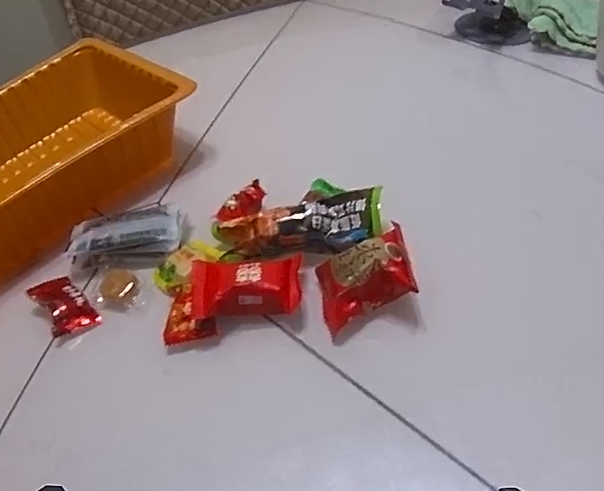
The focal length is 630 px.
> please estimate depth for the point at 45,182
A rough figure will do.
433 mm
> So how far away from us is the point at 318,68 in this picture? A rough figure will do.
601 mm
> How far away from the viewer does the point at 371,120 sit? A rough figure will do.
520 mm
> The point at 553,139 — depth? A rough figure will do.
469 mm
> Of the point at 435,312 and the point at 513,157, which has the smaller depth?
the point at 435,312
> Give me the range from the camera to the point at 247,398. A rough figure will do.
340 mm
